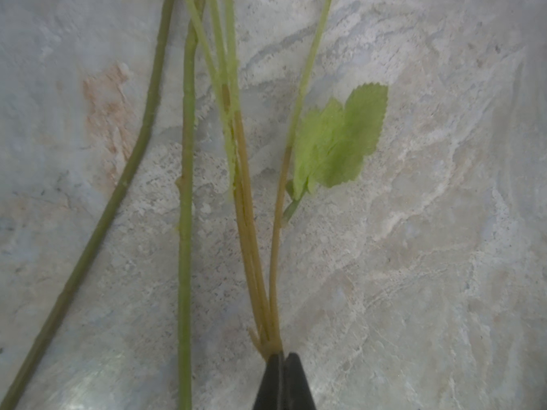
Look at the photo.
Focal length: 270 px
Estimate the camera's range to pixel (223,274).
12.7 centimetres.

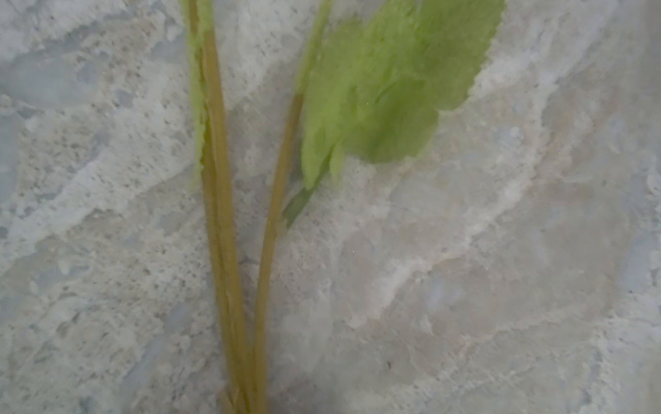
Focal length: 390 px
Estimate the camera's range to pixel (448,395).
10.8 centimetres.

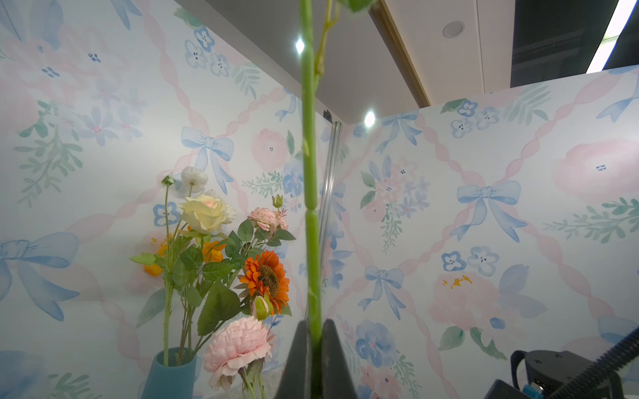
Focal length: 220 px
Estimate the camera's range to pixel (330,262).
95.3 centimetres.

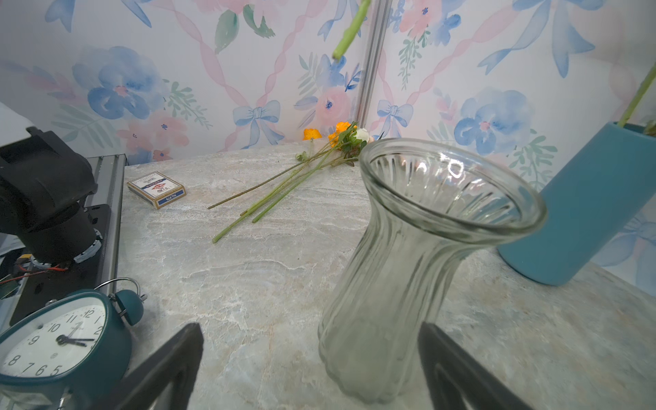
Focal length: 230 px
Estimate the camera's range to pixel (193,353).
9.2 centimetres.

